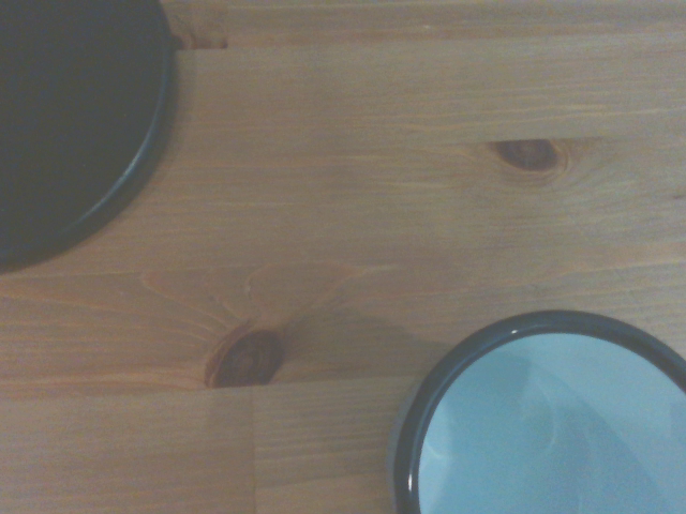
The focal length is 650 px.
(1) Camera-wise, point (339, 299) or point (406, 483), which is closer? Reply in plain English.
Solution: Of point (406, 483) and point (339, 299), the one nearer the lens is point (406, 483).
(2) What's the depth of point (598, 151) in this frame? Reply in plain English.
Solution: The distance from the camera to point (598, 151) is 0.269 meters.
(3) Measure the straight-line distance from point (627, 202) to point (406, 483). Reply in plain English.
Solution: Between point (627, 202) and point (406, 483), the distance is 0.158 meters.
